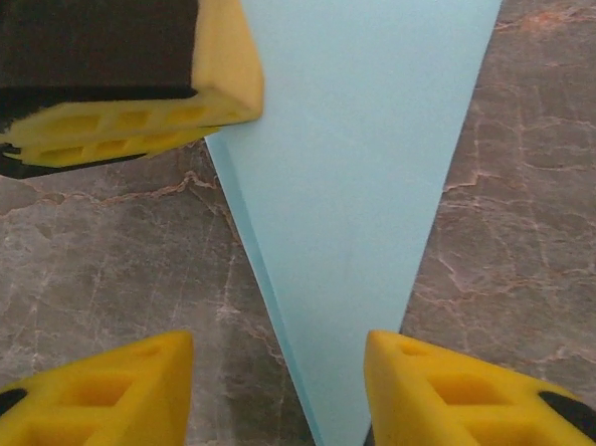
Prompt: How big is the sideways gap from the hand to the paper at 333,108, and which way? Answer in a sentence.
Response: Laterally, the paper at 333,108 lies away from the gripper tips by 1.7 centimeters right.

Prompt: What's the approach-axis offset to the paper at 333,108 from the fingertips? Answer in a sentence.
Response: Depth-wise, along the approach, the paper at 333,108 lies in front of the fingers by 6.0 centimeters.

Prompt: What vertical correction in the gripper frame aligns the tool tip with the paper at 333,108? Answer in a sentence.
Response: The up/down offset of the paper at 333,108 from the tool axis, in the gripper's frame, is 4.4 centimeters up.

